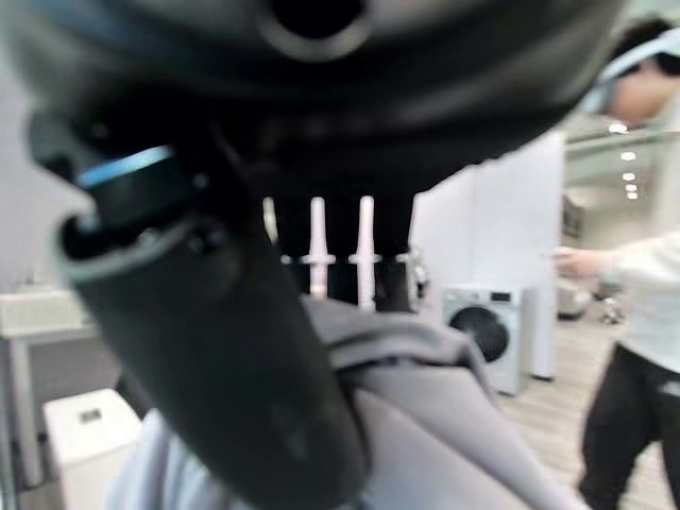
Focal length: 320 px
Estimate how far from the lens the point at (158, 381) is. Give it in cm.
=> 6.1
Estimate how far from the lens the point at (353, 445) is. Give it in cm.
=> 7.9
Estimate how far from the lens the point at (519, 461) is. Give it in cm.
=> 8.0
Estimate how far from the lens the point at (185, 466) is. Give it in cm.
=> 8.5
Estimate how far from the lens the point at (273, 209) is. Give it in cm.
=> 9.4
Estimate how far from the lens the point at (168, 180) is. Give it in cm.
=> 5.3
